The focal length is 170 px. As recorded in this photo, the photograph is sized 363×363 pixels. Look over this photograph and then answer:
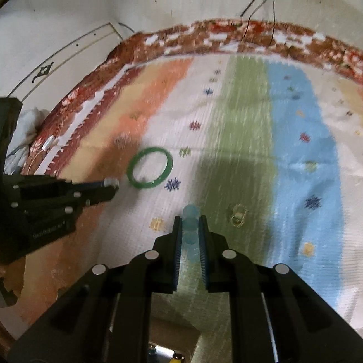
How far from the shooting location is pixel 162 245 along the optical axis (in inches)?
3.60

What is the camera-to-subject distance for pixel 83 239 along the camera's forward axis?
0.21 meters

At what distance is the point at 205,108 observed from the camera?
0.994 feet

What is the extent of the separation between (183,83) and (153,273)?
417 millimetres

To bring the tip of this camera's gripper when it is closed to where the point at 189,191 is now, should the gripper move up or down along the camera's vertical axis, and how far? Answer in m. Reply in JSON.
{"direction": "up", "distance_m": 0.023}

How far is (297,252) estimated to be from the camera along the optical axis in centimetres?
14.7

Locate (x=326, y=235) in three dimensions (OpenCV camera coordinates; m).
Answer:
(0.172, 0.065, 0.144)

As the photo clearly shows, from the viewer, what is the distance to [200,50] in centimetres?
49.3

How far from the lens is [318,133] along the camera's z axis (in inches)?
8.45

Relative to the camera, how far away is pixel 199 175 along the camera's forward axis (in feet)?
0.76

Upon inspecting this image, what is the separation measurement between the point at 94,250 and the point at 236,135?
0.27m

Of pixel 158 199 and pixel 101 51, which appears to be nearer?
pixel 158 199

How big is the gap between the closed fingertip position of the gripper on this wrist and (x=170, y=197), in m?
0.10

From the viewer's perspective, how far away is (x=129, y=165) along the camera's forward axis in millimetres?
272

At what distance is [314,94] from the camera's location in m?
0.27

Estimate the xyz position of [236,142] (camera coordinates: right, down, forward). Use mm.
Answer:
(84, -59, 247)

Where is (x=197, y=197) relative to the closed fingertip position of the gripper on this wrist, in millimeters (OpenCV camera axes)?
(11, -16, 87)

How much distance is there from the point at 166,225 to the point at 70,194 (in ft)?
0.39

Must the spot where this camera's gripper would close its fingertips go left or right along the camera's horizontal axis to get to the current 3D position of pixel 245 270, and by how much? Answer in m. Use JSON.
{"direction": "right", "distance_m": 0.020}

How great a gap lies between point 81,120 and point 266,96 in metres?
0.49

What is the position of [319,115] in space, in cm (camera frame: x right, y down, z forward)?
(26.7, -13.0, 23.4)

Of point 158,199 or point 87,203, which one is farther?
point 158,199

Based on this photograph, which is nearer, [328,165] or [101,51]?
[328,165]

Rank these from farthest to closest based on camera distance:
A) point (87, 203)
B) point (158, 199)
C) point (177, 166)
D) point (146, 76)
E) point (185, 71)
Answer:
point (146, 76) → point (185, 71) → point (177, 166) → point (158, 199) → point (87, 203)

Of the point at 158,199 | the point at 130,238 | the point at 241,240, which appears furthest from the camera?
the point at 158,199

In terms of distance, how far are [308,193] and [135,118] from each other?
13.37 inches

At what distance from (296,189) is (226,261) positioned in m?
0.17
